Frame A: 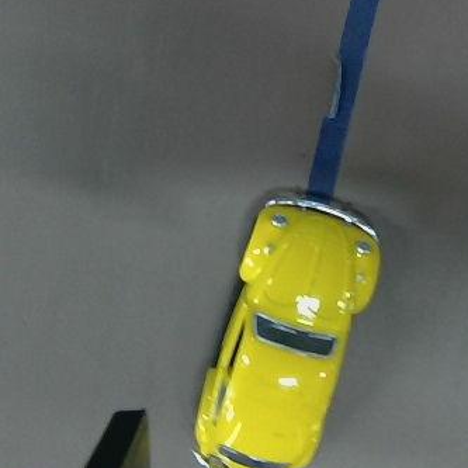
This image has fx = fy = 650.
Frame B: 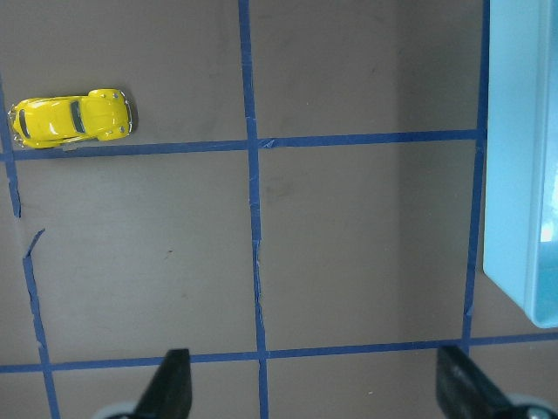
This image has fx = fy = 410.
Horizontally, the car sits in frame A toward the right.
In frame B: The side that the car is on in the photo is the left.
